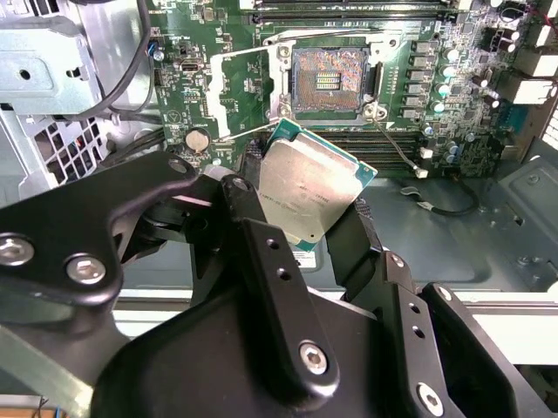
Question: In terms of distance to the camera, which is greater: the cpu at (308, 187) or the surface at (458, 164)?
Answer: The surface at (458, 164) is the farther one.

